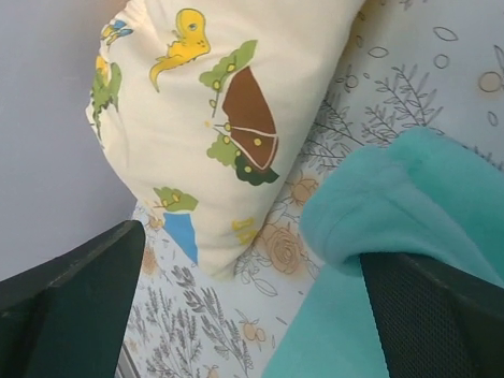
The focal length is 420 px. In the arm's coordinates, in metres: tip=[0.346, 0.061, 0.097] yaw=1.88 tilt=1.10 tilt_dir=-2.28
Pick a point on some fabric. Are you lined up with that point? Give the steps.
Fabric: pixel (218, 59)
Where the gripper would land if it went straight down: (369, 217)
Offset right in the picture ≈ -0.055 m
Offset up in the picture ≈ 0.077 m
Picture right, in the arm's axes = (cos(yaw), sin(yaw)) = (cos(1.88), sin(1.88)) = (-0.304, 0.953)
Picture up, in the arm's axes = (-sin(yaw), cos(yaw)) = (-0.953, -0.304)
Move = offset right × picture right + offset up × picture up = -0.055 × (-0.304, 0.953) + 0.077 × (-0.953, -0.304) = (-0.057, -0.076) m
Target = tip + move = (0.346, 0.061) + (-0.057, -0.076) = (0.289, -0.015) m
Distance to move = √((-0.057)² + (-0.076)²) = 0.095 m
Lined up (within 0.02 m)? 0.095 ≥ 0.02, so no
